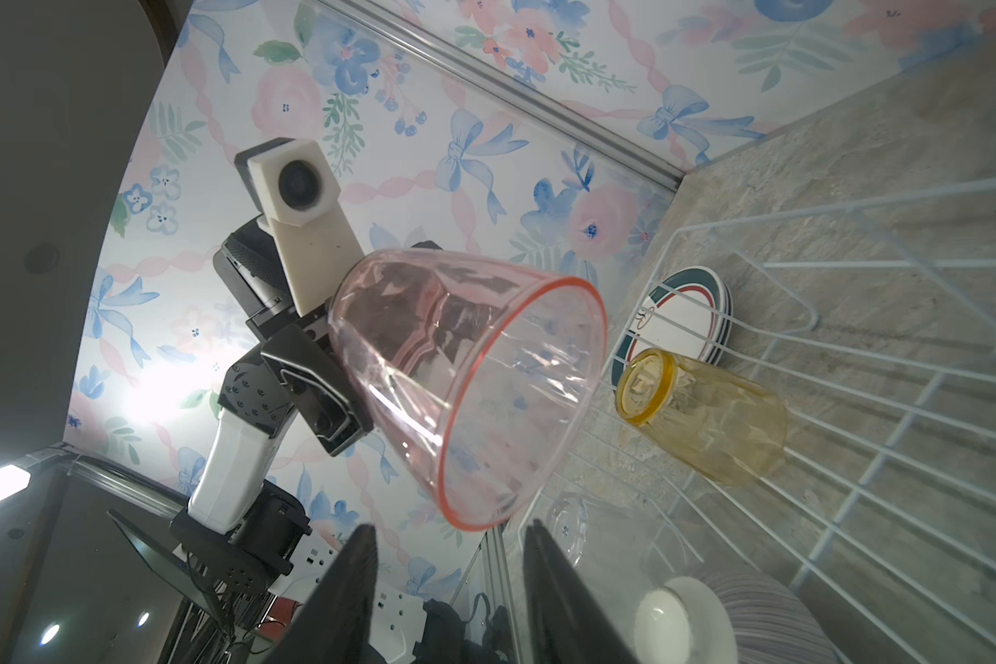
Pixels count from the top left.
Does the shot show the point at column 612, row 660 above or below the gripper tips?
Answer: In the shot, the point at column 612, row 660 is below the gripper tips.
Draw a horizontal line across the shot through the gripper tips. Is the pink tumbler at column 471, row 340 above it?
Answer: Yes.
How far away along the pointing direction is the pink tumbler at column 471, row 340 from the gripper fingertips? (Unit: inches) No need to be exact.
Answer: I'd say 1 in.
